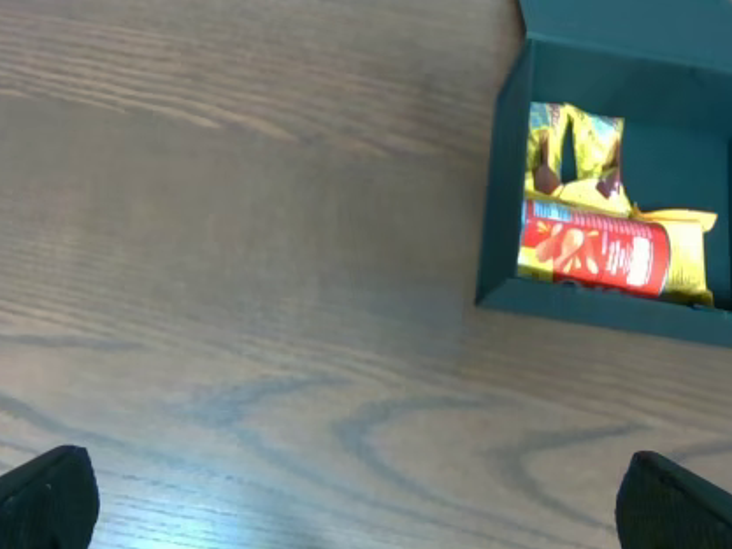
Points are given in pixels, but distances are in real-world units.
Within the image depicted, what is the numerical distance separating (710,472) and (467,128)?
0.310m

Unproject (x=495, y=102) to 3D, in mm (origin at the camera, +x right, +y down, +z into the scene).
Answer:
(107, -142, 474)

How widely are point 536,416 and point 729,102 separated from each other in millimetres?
278

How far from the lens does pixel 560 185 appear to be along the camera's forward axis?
1.385ft

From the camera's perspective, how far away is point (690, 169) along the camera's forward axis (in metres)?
0.466

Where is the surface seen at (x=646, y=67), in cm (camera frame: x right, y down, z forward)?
(20.0, -14.8, 41.0)

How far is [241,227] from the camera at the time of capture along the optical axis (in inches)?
16.88

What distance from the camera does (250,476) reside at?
0.377 m

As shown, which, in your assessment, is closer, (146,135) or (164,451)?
(164,451)

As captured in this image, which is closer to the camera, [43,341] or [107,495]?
[107,495]

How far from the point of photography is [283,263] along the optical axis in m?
0.423

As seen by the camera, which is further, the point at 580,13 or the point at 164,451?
the point at 580,13

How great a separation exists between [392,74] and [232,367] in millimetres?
272

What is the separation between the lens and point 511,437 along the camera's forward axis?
15.65 inches

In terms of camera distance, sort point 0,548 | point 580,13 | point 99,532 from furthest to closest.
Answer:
point 580,13 → point 99,532 → point 0,548

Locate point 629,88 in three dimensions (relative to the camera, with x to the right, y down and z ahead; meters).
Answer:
(0.198, -0.140, 0.433)

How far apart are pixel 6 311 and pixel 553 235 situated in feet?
1.252

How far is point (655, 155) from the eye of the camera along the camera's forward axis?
467 millimetres

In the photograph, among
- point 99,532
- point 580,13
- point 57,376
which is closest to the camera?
point 99,532

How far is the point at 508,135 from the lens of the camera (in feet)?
1.374

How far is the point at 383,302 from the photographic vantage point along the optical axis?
419mm

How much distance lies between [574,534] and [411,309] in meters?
0.187

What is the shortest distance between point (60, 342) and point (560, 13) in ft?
1.439
